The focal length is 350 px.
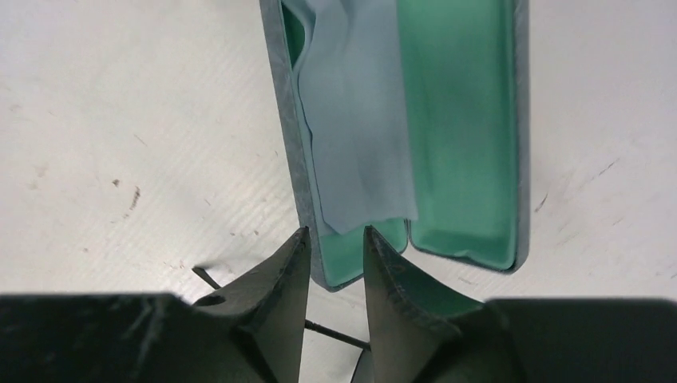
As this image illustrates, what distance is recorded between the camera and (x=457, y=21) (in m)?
0.161

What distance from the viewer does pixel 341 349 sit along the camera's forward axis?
252 millimetres

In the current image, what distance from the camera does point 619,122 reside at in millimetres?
197

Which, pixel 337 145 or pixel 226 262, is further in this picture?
pixel 226 262

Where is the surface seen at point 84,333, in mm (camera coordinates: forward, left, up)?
(30, 22, -13)

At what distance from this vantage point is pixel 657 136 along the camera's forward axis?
198mm

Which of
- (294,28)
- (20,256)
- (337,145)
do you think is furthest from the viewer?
(20,256)

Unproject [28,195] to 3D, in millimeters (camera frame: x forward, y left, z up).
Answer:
(241, 216, -4)

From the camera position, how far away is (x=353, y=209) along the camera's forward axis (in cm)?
18.7

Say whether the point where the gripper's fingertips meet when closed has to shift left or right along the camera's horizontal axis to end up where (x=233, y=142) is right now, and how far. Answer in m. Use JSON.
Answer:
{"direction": "left", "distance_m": 0.064}

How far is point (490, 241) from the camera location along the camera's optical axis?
0.582 feet

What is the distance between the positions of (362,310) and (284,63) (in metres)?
0.172

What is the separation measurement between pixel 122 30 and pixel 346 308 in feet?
0.744

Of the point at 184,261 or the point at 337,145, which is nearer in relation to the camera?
the point at 337,145

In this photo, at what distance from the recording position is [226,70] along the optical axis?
20.7cm

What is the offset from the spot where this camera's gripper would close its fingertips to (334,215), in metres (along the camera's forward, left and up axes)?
(0.033, 0.000, 0.005)

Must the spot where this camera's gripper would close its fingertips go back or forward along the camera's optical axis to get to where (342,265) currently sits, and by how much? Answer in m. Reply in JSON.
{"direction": "forward", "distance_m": 0.039}

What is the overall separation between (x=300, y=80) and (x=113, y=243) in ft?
0.618

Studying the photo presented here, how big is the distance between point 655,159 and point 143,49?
1.026ft

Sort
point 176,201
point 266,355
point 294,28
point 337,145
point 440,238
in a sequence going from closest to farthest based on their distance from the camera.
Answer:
point 266,355
point 294,28
point 337,145
point 440,238
point 176,201

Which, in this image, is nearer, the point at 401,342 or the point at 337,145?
the point at 401,342

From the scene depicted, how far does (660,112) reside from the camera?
0.194 meters

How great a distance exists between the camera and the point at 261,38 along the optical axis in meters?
0.200

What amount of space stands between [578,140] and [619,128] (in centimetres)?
2.3

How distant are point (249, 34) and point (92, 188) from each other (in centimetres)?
15.1

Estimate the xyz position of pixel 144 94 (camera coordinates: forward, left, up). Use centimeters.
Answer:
(21.5, 12.0, 6.0)

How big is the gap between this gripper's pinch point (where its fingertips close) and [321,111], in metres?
0.060
